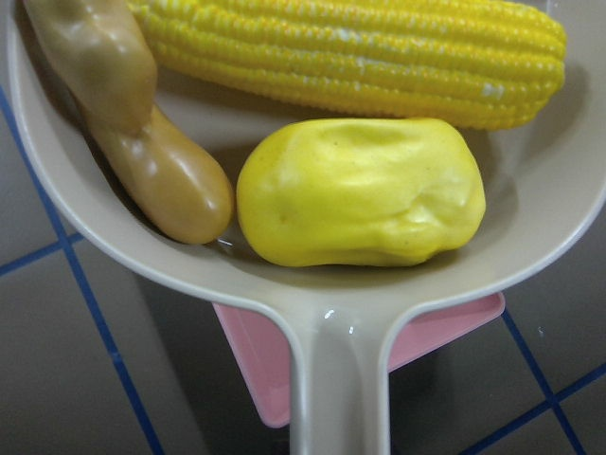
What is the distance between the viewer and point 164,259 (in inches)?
5.93

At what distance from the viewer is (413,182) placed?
0.516 feet

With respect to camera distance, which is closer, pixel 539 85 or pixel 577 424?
pixel 539 85

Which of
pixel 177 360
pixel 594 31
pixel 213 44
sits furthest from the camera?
pixel 177 360

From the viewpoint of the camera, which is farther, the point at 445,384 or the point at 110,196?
the point at 445,384

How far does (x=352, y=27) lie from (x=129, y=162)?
9.4cm

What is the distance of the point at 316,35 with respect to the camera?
0.157 meters

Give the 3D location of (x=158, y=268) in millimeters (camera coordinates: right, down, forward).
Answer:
(-47, 12, 142)

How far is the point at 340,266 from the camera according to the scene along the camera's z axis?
18.1cm

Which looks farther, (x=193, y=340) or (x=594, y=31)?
(x=193, y=340)

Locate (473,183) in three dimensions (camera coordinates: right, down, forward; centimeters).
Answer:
(6.4, -1.7, 16.5)

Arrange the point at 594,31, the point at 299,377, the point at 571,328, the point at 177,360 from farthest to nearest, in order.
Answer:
1. the point at 571,328
2. the point at 177,360
3. the point at 594,31
4. the point at 299,377

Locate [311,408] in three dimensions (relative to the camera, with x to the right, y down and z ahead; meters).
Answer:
(0.002, 0.052, 0.130)

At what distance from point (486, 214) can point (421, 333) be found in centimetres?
26.2

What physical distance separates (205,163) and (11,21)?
0.258 feet

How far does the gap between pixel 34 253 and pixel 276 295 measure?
1.386 feet

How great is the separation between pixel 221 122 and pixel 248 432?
0.371 metres

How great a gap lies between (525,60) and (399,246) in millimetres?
85

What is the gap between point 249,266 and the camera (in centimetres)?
17.4

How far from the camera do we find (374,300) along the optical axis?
0.499ft

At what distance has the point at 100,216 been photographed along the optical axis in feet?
0.486

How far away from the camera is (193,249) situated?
17.1cm

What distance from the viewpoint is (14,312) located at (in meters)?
0.459
